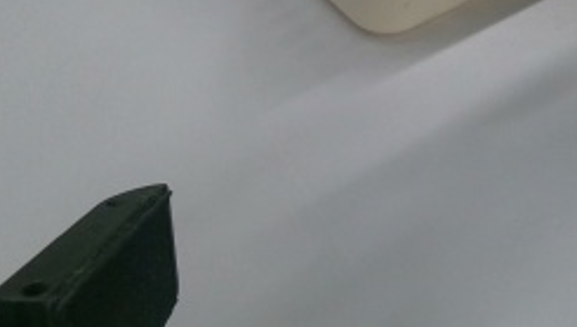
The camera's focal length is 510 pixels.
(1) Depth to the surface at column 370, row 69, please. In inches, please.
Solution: Roughly 9.4 inches
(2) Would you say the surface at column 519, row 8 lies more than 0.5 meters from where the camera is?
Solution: No
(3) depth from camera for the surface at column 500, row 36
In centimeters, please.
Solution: Roughly 24.3 centimeters
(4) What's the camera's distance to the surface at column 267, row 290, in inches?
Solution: Roughly 7.0 inches
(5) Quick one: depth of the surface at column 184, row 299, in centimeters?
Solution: Roughly 17.8 centimeters
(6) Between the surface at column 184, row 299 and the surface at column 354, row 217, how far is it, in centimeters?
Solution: Roughly 6.7 centimeters
